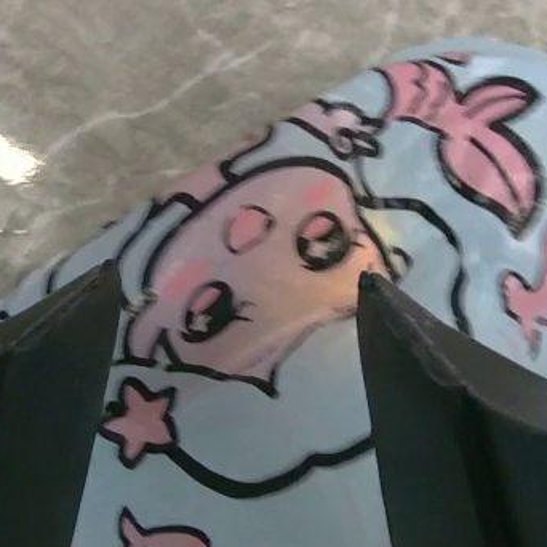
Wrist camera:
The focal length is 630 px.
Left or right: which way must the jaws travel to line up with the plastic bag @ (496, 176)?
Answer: right
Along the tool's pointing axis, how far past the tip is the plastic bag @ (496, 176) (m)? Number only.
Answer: 0.09
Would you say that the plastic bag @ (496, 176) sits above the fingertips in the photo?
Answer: yes
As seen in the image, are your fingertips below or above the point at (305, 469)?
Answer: above
